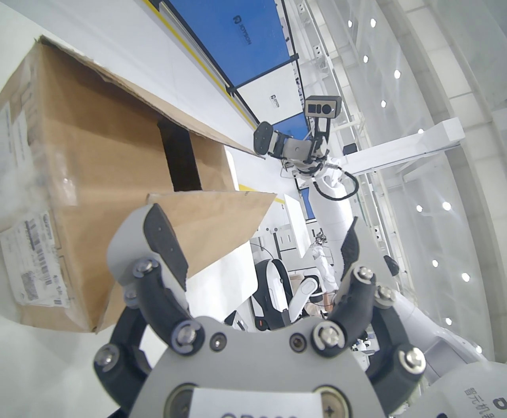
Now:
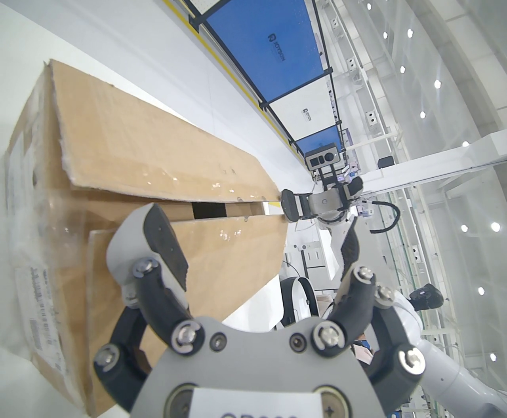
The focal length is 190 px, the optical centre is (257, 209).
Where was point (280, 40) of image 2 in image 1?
[245, 22]
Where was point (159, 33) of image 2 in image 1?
[116, 10]
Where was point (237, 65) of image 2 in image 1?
[202, 47]
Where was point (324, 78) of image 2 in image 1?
[290, 64]
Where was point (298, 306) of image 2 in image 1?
[272, 285]
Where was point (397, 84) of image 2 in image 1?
[360, 74]
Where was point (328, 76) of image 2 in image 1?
[294, 62]
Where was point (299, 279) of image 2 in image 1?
[273, 261]
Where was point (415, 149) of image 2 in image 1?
[376, 137]
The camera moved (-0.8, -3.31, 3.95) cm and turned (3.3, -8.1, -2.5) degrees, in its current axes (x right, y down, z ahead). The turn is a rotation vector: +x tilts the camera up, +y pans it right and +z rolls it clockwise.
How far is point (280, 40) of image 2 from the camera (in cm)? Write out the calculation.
In image 1: (245, 22)
Lens distortion: too large to triangulate
Depth ≈ 215.5 cm
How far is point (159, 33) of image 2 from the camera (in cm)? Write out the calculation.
In image 1: (116, 10)
Lens distortion: too large to triangulate
Depth ≈ 139.2 cm
